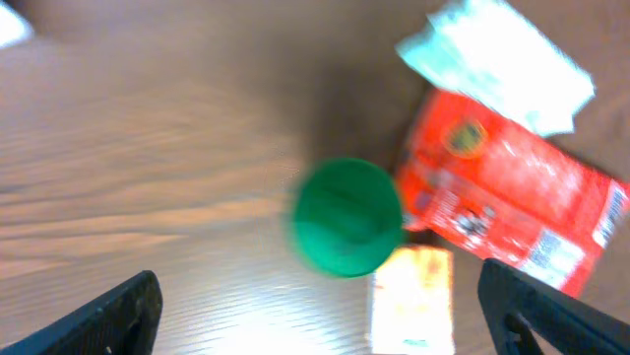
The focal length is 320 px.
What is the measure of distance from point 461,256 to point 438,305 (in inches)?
1.84

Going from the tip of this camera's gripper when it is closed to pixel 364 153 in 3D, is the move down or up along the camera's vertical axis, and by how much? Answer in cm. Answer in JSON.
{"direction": "up", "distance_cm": 5.3}

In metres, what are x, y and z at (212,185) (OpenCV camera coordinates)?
(-0.083, 0.008, 0.267)

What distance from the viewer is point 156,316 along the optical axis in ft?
0.310

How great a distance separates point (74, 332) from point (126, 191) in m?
0.234

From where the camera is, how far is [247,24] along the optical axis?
0.283 metres

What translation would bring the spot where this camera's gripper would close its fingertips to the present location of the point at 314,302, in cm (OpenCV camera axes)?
(0.2, 6.4, 15.6)

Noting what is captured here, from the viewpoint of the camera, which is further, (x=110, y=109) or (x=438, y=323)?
(x=110, y=109)

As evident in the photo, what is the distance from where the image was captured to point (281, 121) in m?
0.270

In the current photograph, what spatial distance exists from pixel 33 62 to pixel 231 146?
20.2 cm

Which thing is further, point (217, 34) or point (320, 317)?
point (217, 34)

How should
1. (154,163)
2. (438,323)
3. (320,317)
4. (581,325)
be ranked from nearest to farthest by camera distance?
1. (581,325)
2. (438,323)
3. (320,317)
4. (154,163)

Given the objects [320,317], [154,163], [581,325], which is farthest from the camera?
[154,163]

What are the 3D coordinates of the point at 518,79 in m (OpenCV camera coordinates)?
(0.159, -0.074, 0.244)

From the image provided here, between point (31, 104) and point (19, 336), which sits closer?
point (19, 336)

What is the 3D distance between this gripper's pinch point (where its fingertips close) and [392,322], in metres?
0.158

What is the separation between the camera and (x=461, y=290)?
0.808ft

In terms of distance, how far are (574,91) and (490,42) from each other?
7.3 centimetres

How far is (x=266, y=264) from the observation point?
10.10 inches

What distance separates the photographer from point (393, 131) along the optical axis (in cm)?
26.4

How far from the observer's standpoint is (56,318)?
260 millimetres

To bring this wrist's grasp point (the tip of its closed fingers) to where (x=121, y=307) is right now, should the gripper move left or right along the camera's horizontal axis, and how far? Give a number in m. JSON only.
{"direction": "left", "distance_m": 0.046}

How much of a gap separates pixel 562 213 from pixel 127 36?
1.241ft

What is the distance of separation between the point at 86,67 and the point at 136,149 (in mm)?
92

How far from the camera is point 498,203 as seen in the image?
0.217 metres

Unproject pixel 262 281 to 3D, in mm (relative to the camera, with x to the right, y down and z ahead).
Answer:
(-40, 84, 255)

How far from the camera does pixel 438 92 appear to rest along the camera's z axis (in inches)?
9.77
